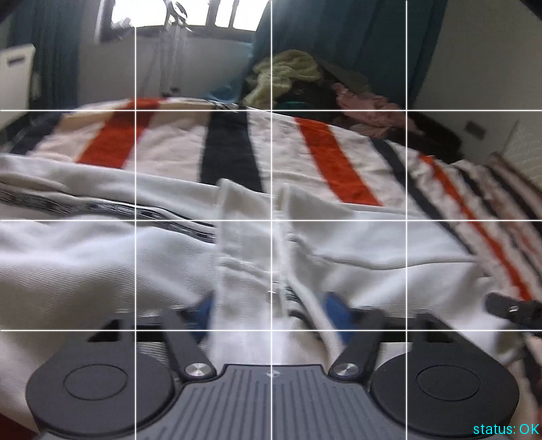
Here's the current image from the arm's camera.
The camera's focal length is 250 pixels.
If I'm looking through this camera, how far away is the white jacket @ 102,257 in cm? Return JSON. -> {"result_cm": 14.0}
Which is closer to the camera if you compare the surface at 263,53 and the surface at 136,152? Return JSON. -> {"result": "surface at 136,152"}
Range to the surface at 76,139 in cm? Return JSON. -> {"result_cm": 31.5}
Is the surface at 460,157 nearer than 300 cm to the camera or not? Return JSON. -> {"result": true}
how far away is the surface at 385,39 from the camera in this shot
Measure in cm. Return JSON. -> {"result_cm": 129.9}
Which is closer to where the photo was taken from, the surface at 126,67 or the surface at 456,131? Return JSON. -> {"result": "surface at 126,67"}
